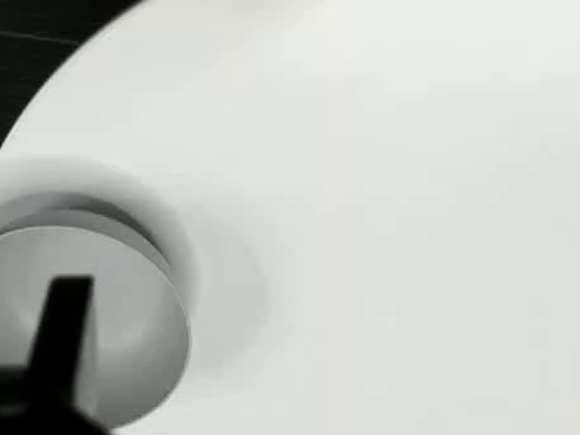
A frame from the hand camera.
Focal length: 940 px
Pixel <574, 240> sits 67.1 centimetres from the camera.
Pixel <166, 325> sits 64.4 centimetres from the camera.
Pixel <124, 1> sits 128.7 centimetres from the camera.
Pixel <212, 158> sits 62.1 centimetres from the camera.
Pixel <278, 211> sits 64.5 centimetres from the camera.
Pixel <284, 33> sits 58.0 centimetres from the camera.
